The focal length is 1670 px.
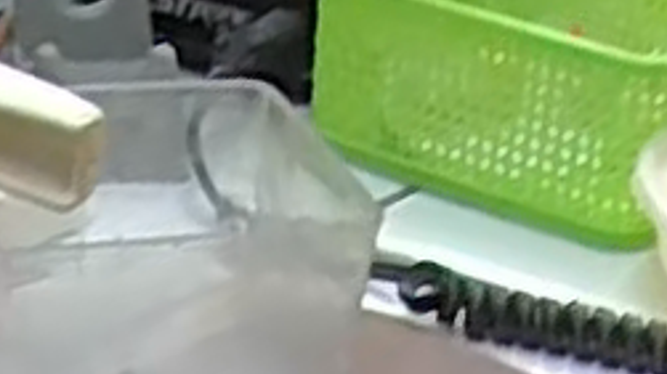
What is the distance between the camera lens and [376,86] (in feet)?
1.775

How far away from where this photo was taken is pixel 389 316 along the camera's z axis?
46.4 centimetres

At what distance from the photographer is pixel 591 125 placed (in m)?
0.505

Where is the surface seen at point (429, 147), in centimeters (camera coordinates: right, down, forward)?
(3.1, -1.3, 53.9)

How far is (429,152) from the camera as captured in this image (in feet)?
1.771

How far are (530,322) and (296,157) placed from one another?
3.18 inches

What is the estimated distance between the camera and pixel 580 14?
63.6 centimetres

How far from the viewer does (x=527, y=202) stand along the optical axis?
1.731ft

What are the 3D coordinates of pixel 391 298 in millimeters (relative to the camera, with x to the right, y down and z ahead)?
(16, 31, 465)

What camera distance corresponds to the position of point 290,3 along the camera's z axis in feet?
1.908

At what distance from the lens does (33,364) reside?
16.68 inches

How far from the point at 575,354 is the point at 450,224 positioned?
14.6cm

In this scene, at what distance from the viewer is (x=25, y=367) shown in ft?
1.388

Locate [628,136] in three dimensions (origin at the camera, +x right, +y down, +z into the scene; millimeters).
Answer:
(89, -15, 498)
